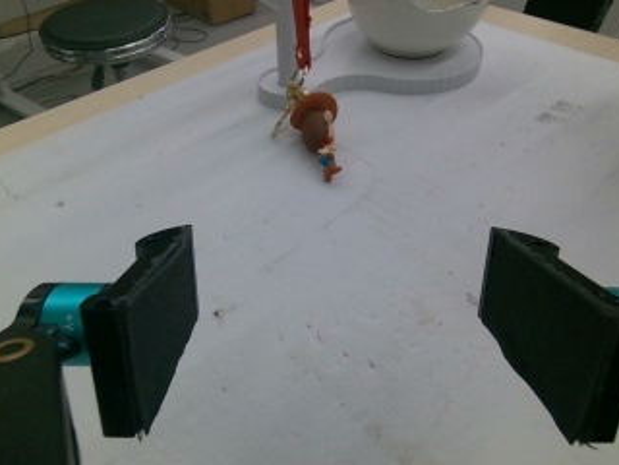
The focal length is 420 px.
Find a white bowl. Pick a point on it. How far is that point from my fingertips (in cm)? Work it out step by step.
Where the fingertips would meet: at (334, 260), depth ≈ 11.4 cm
White bowl: at (412, 28), depth ≈ 37.5 cm
Forward = object depth - fingertip depth = 37.5 - 11.4 = 26.1 cm
Right of the fingertips ≈ 9.3 cm
Down from the fingertips ≈ -19.1 cm
Distance = sqrt(forward^2 + right^2 + down^2) = sqrt(26.1^2 + 9.3^2 + (-19.1)^2) = 33.7 cm
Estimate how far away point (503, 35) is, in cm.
48.9
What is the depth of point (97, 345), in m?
0.069
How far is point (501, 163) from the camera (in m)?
0.326
